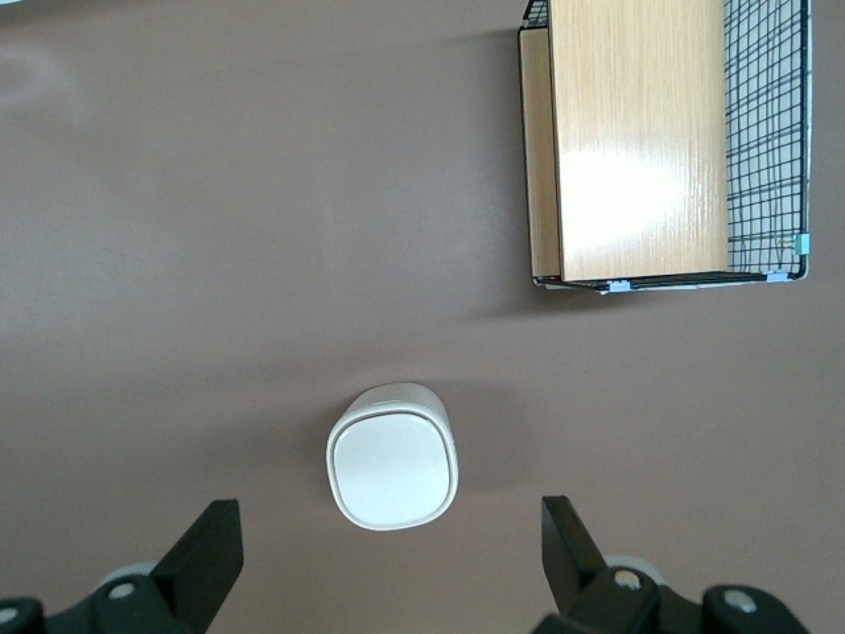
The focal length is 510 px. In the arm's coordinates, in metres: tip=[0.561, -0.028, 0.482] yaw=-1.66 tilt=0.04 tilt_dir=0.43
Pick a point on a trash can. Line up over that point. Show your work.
Trash can: at (395, 456)
Spot straight below the gripper: (431, 325)
Offset right in the image ≈ -0.035 m
Offset up in the image ≈ -0.121 m
Image right, in the arm's axes = (cos(yaw), sin(yaw)) = (cos(-1.66), sin(-1.66)) = (-0.089, -0.996)
Image up, in the arm's axes = (-sin(yaw), cos(yaw)) = (0.996, -0.089)
Move = offset right · image right + offset up · image up = -0.035 · (-0.089, -0.996) + (-0.121) · (0.996, -0.089) = (-0.117, 0.046) m
Target = tip + move = (0.561, -0.028) + (-0.117, 0.046) = (0.444, 0.018) m
Length of the move = √((-0.117)² + 0.046²) = 0.126 m
Lined up to begin with (within 0.02 m)? 0.126 ≥ 0.02, so no
